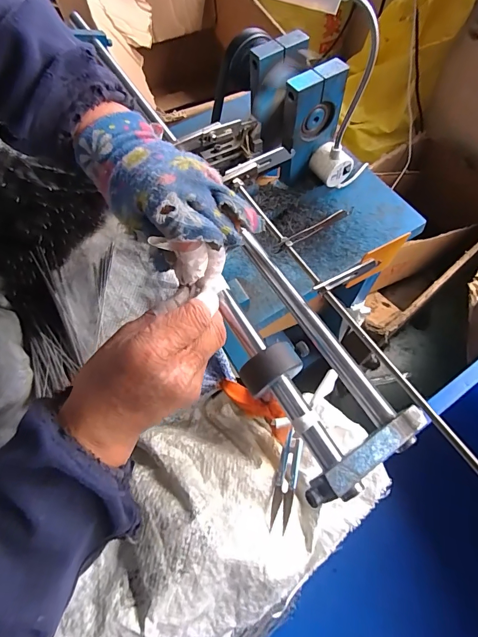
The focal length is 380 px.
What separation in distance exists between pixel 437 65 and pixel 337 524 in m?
0.999

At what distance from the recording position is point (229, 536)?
0.326 m

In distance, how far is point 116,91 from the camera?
0.252 metres

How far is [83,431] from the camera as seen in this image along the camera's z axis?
0.237m

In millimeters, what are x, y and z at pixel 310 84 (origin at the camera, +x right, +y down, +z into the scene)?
(67, -222, 329)

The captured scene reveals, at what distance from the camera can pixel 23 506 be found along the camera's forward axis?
22.3 centimetres

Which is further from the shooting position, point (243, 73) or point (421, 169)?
point (421, 169)

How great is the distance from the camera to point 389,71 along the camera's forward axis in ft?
3.019

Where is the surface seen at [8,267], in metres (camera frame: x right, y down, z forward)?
(-0.243, -0.057, 0.388)

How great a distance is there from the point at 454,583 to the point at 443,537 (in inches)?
2.12

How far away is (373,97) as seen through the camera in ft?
3.226

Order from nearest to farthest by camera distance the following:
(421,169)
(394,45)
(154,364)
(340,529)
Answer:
(154,364) < (340,529) < (394,45) < (421,169)

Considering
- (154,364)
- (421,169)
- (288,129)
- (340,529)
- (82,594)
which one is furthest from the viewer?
(421,169)

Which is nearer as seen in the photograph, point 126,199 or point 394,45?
point 126,199

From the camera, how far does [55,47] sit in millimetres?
230

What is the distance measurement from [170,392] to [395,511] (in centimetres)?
59.9

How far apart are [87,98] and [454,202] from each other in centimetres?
101.1

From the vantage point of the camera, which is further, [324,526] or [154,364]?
[324,526]

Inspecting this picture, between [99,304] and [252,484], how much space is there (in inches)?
9.29

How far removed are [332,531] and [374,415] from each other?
0.205 metres

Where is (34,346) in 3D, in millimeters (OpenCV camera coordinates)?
(-221, 26, 412)

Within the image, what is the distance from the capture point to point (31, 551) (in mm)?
226

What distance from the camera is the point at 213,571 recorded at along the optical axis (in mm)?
314
